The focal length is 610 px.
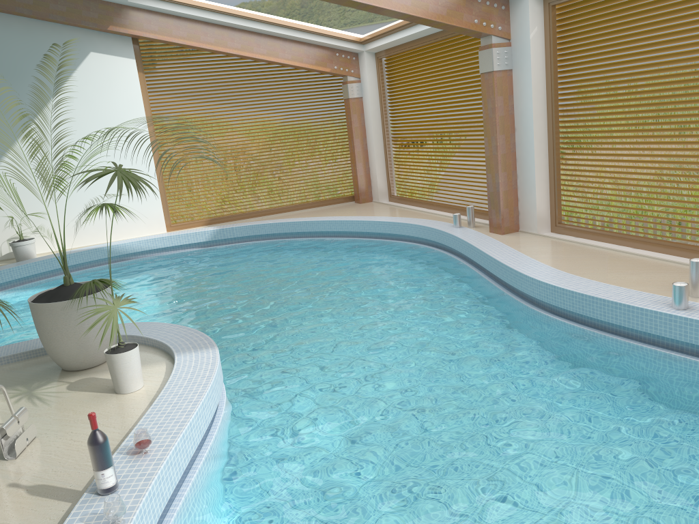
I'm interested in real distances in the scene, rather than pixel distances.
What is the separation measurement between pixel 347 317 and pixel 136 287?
3903mm

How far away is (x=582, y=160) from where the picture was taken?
7.83 m

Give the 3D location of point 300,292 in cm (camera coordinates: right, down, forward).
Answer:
(-62, 38, 765)

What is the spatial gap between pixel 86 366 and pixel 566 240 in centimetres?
569

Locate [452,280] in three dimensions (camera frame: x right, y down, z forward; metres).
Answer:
(1.27, 0.22, 7.43)

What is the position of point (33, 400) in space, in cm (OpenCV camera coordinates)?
(-239, 105, 459)

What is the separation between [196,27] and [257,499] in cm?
975

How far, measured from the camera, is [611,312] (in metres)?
5.13

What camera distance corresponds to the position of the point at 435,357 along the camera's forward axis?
5.19m

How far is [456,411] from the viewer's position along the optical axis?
4227 millimetres

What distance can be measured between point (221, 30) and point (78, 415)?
8.86 metres

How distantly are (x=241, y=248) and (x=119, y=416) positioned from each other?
6922 millimetres

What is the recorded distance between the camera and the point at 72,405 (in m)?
4.41

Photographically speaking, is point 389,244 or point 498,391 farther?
point 389,244

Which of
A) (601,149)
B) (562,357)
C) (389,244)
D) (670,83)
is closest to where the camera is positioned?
(562,357)

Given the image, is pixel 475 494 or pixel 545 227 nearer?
pixel 475 494

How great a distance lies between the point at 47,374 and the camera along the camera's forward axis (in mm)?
5086

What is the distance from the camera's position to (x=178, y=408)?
399cm

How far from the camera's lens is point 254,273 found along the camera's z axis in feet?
29.3

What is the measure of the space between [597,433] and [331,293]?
4158mm

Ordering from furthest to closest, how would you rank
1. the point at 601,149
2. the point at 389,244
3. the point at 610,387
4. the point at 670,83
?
the point at 389,244, the point at 601,149, the point at 670,83, the point at 610,387

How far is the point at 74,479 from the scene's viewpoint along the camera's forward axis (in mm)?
3417

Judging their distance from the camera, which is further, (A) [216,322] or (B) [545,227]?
(B) [545,227]
